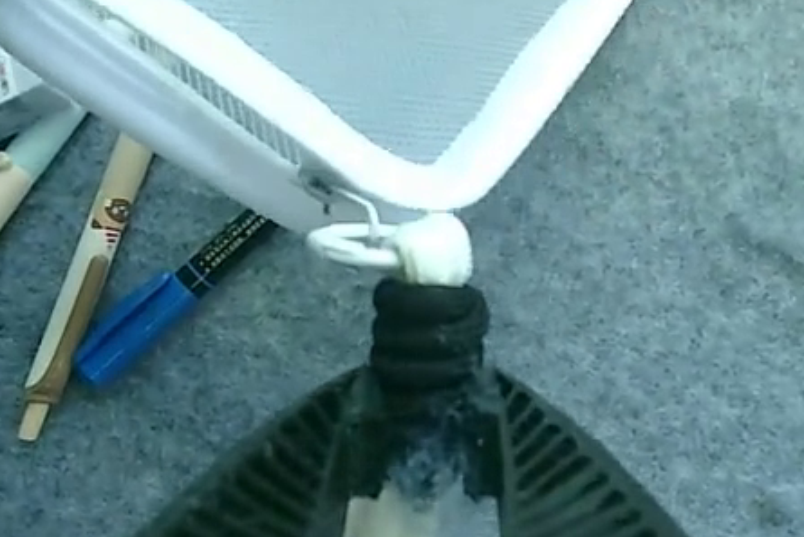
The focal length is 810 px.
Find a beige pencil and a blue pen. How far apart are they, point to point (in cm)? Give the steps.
Beige pencil: at (127, 165), depth ≈ 25.1 cm
Blue pen: at (167, 299), depth ≈ 24.5 cm
Offset across the image ≈ 4.3 cm
Depth offset = 25.1 − 24.5 = 0.6 cm
Distance = √(offset across the image² + depth offset²) = √(4.3² + 0.6²) = 4.3 cm
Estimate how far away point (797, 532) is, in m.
0.267
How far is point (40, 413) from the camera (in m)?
0.241
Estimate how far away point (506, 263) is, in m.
0.267
